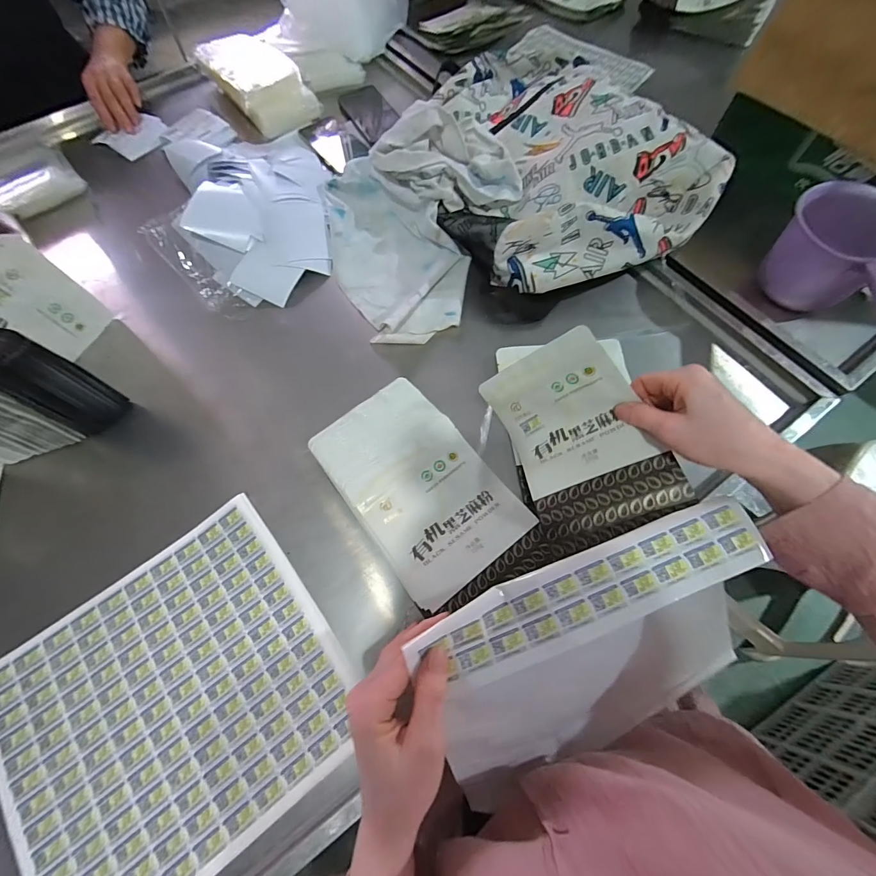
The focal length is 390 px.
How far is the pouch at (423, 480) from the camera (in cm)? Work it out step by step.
Endpoints: (349, 411), (484, 569)
True span ≈ 22.1 cm
Apparent span = √((484 − 349)² + (569 − 411)²) = 208 px
Distance from the camera = focal length × true span ÷ apparent span = 390 × 22.1 ÷ 208 = 41.4 cm
